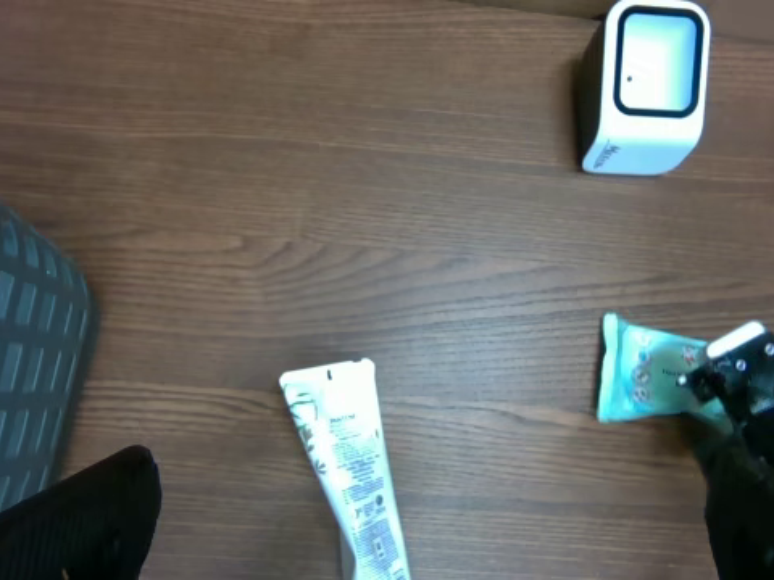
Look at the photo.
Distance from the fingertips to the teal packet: 0.38 m.
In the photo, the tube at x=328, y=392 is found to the left of the gripper.
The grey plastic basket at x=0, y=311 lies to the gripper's left.
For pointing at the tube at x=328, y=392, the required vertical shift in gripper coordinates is down.
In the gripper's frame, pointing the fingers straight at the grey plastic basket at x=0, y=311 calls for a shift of 0.22 m to the left and 0.05 m down.
